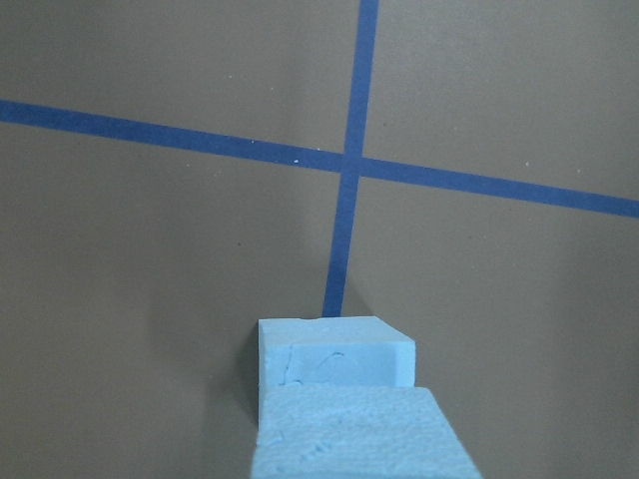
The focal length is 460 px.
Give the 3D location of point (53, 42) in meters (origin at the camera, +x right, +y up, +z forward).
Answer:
(-0.125, 0.093, 0.216)

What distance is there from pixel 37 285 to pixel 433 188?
0.203 metres

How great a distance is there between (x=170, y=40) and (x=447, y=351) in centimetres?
21.5

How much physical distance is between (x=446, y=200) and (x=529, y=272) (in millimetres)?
64

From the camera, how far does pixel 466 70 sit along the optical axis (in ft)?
0.817

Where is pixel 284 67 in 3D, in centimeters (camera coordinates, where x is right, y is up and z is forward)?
(-1.8, 8.8, 23.3)

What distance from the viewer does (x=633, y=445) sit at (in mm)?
275

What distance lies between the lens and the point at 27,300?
0.219m

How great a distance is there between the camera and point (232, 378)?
0.774 feet

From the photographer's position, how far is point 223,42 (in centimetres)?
22.8

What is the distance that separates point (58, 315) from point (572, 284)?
273mm

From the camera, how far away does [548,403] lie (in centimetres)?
26.5

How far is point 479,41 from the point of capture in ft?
0.819

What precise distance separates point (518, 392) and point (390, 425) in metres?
0.176

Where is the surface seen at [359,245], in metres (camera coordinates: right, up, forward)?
(0.021, -0.002, 0.244)

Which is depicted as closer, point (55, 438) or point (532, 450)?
point (55, 438)

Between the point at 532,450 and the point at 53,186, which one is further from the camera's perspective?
the point at 532,450

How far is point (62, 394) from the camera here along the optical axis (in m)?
0.223

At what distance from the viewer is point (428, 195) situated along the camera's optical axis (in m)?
0.249

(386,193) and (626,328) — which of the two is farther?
(626,328)

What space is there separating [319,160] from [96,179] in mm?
108
